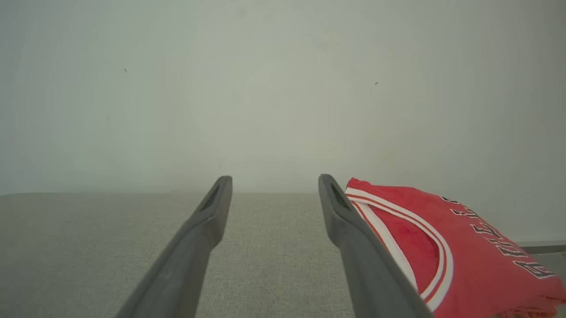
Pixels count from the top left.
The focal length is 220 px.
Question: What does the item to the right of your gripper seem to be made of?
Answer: Fabric

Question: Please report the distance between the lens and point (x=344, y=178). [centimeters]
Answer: Somewhere near 57.5 cm.

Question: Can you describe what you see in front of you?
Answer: Two dark gripper fingers point toward a plain pale wall over a flat greyish surface, with a red cloth item with white stripes and lettering lying on the right.

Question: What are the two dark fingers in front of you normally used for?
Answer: Gripping and picking up objects

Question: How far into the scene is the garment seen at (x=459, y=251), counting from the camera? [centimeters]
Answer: About 22.6 cm from the camera.

